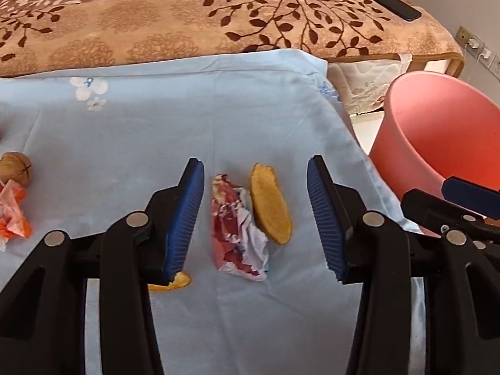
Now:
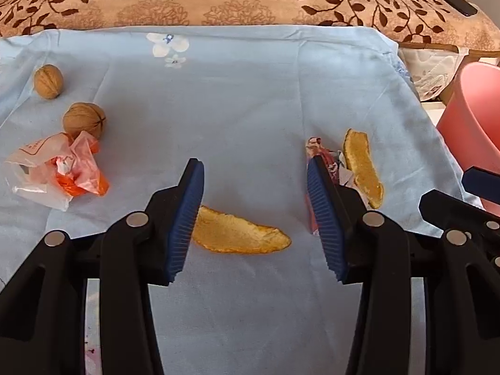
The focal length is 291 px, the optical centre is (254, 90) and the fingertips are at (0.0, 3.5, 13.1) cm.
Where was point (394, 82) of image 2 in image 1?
[316, 105]
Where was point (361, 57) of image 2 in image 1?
[281, 82]
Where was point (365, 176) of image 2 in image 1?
[276, 210]
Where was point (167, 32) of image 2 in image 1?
[87, 75]
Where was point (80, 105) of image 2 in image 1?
[8, 155]
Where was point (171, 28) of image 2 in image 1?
[93, 71]
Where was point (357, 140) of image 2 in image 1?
[265, 174]
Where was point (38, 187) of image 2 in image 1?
out of view
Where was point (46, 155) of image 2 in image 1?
out of view
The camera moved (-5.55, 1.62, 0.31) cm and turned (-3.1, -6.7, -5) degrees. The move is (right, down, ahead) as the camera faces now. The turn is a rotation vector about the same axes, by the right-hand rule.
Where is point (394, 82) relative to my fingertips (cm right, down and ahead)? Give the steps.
Match in image 1: (316, 105)
Lens distortion: too large to triangulate
Depth by eye ~ 30.7 cm
Right of the camera ~ 16.0 cm
Down from the camera ~ -0.9 cm
From the fingertips = (right, down, depth) - fingertips = (16.0, -0.9, 30.7) - (0.0, 3.5, 13.1) = (16.0, -4.4, 17.6) cm
Would closing now pinch that exact spot? no
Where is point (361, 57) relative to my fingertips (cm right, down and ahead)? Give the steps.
Match in image 1: (281, 82)
Lens distortion: too large to triangulate
Depth by eye ~ 33.2 cm
Right of the camera ~ 12.8 cm
Down from the camera ~ -3.9 cm
From the fingertips = (right, down, depth) - fingertips = (12.8, -3.9, 33.2) - (0.0, 3.5, 13.1) = (12.8, -7.4, 20.1) cm
Would closing now pinch that exact spot? no
